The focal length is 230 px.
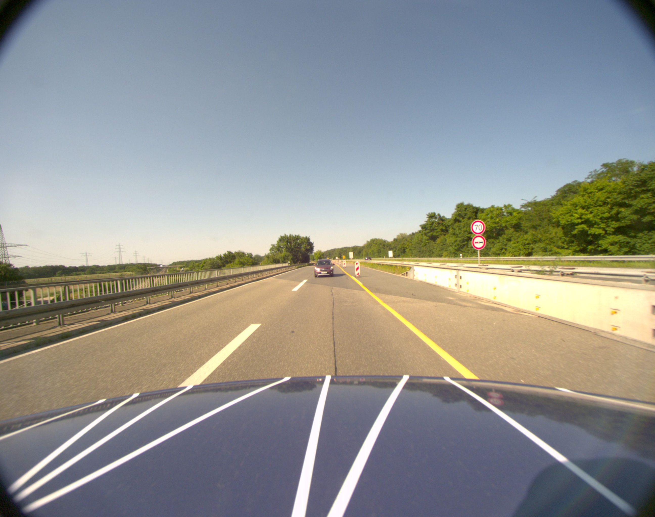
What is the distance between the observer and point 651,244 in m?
16.4

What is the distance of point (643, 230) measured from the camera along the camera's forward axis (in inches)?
693

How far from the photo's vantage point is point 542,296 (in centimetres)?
515

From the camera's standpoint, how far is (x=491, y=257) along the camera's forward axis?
2757cm

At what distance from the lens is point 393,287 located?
458 inches

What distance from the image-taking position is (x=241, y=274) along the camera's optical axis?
1970cm

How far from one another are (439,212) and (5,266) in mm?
109468

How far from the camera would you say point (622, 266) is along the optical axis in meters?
15.3

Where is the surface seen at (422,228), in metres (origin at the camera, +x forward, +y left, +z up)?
(53.04, -21.70, 7.56)

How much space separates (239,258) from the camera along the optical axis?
73.5 m

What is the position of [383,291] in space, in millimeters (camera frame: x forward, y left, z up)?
(10526, -2496, -1416)

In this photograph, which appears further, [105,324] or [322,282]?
[322,282]

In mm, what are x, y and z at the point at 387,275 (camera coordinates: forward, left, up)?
(19157, -4839, -1208)

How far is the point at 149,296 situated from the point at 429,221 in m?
53.7

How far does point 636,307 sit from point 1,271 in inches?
4301

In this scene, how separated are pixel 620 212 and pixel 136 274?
95579mm

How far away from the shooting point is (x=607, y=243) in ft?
64.3

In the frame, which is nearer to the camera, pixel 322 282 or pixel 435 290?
pixel 435 290

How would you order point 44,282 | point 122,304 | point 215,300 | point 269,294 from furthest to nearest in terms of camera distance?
point 44,282, point 269,294, point 215,300, point 122,304

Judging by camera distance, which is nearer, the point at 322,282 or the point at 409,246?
the point at 322,282

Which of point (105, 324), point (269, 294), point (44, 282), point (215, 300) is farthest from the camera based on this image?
point (44, 282)

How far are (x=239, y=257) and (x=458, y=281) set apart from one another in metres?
71.4

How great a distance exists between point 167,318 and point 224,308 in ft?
5.53
